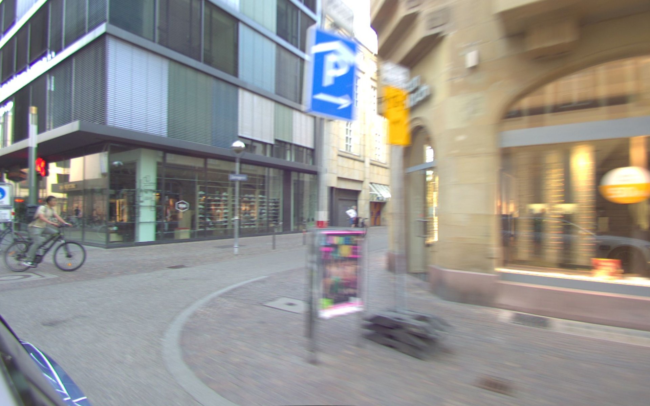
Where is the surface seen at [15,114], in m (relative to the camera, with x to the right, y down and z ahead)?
(-16.25, -4.52, 18.02)

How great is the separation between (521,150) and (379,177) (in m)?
25.8

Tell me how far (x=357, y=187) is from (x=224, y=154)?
14554 millimetres

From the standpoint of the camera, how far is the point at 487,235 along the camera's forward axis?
506 cm

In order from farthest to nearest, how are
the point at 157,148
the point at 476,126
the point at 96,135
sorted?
the point at 157,148, the point at 96,135, the point at 476,126

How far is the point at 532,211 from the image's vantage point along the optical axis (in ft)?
17.1

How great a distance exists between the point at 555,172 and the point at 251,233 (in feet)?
55.9

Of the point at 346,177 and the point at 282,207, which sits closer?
the point at 282,207

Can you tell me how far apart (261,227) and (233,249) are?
305 inches

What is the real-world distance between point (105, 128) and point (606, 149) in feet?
50.1

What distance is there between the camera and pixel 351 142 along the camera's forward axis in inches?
1069

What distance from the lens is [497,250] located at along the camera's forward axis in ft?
16.3

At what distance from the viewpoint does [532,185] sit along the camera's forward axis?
5.24 meters

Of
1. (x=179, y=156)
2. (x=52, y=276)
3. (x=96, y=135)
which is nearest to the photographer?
(x=52, y=276)

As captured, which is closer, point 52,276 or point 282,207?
point 52,276

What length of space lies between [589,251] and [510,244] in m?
0.99

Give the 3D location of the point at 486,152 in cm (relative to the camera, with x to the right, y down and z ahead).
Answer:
(251, -72, 510)

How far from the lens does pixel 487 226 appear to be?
5.05 m

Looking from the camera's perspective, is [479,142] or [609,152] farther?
[609,152]

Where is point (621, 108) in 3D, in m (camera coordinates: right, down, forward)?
(5.22, -1.58, 5.84)

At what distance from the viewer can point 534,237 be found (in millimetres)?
5307

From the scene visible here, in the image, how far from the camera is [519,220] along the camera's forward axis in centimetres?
522

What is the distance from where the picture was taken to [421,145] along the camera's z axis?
298 inches
